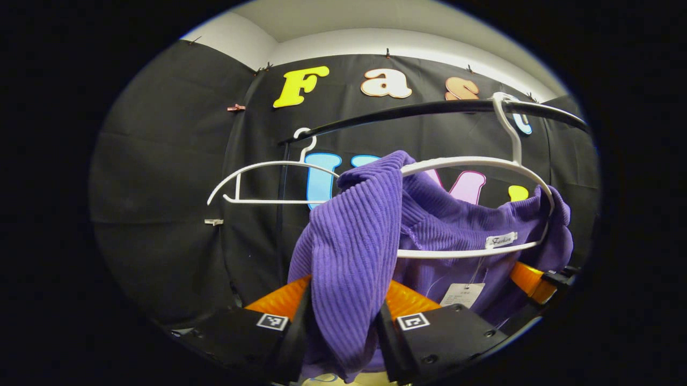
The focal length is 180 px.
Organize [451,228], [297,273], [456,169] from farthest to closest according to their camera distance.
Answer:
[456,169]
[451,228]
[297,273]

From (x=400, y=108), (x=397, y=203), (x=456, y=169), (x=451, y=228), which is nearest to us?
(x=397, y=203)

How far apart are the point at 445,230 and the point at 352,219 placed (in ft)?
0.367

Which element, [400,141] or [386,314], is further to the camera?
[400,141]

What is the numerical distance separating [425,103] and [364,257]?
203 mm

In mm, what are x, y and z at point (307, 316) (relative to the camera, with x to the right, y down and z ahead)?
(-20, 80, 75)

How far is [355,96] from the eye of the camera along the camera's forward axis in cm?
66.1

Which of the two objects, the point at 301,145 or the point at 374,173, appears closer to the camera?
the point at 374,173

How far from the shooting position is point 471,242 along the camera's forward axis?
5.42 inches

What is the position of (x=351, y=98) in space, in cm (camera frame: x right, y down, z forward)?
(3.8, -50.2, 66.4)

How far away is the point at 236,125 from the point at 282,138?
388 millimetres

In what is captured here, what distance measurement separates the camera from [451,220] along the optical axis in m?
0.151

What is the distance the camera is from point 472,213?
148 mm

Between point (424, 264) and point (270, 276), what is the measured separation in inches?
33.82

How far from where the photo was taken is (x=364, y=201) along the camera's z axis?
94 mm

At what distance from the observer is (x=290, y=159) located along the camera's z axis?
2.296 feet

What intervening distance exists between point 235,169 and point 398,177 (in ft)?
3.068

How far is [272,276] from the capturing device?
0.754 meters

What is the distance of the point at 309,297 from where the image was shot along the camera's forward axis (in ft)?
0.298

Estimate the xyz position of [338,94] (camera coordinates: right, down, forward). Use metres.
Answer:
(-0.019, -0.546, 0.677)

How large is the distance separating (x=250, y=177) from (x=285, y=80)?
67.6 cm

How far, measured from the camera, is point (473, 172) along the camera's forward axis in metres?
0.519

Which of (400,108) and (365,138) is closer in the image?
(400,108)
